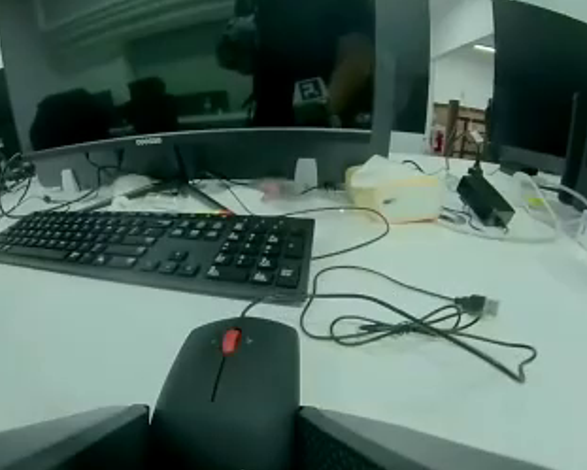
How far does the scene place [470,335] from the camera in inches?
7.91

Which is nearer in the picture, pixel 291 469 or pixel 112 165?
pixel 291 469

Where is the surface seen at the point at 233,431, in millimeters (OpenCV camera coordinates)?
(-16, 59, 73)

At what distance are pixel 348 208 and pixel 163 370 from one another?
337mm

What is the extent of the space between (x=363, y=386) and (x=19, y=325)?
270 millimetres

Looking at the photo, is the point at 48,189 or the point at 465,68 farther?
the point at 465,68

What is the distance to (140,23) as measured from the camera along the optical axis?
12.23 inches

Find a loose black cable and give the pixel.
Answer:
(416, 314)

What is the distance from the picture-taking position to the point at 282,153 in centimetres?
50.5

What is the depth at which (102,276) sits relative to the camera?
0.224 metres

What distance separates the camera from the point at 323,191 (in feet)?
1.652

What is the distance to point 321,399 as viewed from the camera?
5.84 inches

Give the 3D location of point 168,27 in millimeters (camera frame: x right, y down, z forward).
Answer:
(-146, -278, 315)

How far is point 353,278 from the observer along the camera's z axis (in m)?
0.263

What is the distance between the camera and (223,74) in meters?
0.342

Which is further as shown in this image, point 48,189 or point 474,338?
point 48,189

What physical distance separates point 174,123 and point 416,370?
399mm

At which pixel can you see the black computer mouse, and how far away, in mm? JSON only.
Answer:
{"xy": [227, 435], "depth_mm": 72}

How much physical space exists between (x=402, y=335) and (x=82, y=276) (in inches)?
11.35
